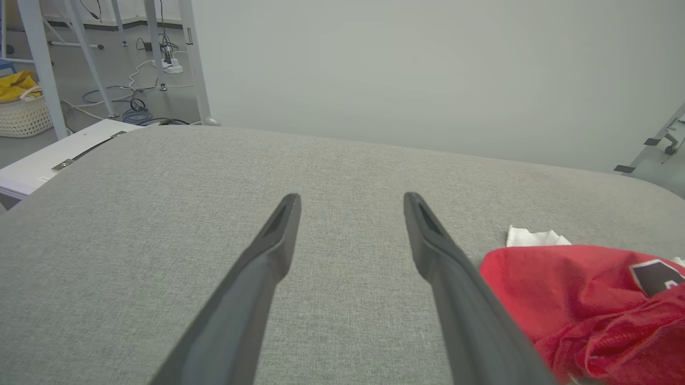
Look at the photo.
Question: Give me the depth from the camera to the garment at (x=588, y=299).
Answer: 18.4 centimeters.

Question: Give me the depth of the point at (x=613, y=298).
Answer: 17.3 centimeters.

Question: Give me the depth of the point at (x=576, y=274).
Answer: 19.1 centimeters.

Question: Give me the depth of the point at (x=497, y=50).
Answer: 54.5 centimeters.

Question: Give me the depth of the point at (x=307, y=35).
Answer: 54.8 centimeters.

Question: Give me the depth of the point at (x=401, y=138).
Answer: 68.5 centimeters.

